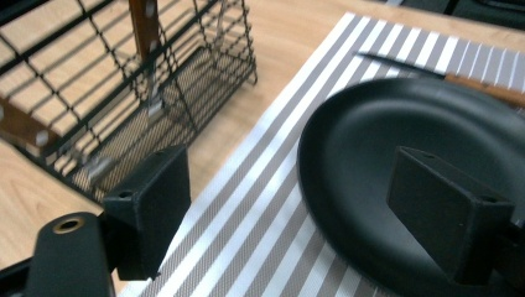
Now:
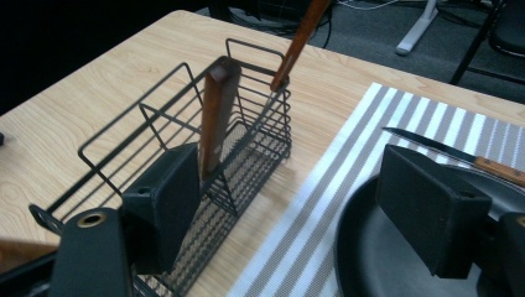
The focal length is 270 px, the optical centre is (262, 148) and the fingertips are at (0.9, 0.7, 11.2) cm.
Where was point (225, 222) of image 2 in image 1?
[184, 138]
